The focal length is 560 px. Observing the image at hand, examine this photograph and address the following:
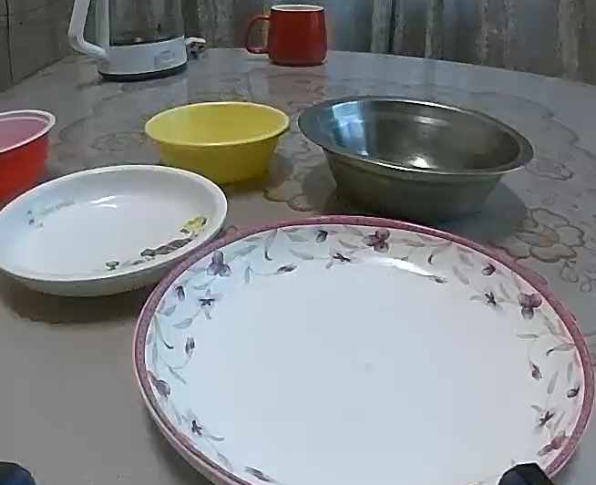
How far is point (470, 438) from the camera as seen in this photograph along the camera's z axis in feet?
0.71

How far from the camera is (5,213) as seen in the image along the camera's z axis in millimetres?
334

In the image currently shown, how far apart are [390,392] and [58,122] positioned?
50.9 centimetres

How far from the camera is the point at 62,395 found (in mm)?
235

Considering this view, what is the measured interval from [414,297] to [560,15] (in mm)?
1755

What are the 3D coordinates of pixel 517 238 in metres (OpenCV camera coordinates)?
(0.156, -0.005, 0.379)

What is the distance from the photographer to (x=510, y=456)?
0.20 m

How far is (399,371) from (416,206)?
0.501 feet

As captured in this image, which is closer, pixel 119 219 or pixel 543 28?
pixel 119 219

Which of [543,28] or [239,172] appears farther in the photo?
[543,28]

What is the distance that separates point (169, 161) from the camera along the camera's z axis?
1.389 ft

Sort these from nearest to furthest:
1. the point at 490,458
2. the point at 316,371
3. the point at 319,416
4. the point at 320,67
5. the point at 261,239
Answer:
the point at 490,458
the point at 319,416
the point at 316,371
the point at 261,239
the point at 320,67

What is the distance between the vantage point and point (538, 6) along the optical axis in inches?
65.39

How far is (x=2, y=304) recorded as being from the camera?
0.29 metres

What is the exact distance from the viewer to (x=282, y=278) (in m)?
0.31

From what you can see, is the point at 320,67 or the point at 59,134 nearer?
the point at 59,134

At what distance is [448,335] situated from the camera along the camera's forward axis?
0.900 feet

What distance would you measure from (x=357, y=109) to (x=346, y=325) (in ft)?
0.78

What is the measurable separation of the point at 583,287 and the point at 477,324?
10.4 centimetres

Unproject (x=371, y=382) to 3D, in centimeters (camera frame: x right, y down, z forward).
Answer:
(3.3, 6.3, 24.6)

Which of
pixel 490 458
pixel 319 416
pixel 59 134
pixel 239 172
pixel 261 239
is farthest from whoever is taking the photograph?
pixel 59 134

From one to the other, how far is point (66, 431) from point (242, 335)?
0.10m

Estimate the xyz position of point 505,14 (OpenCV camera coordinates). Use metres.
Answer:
(0.710, -0.791, 1.716)
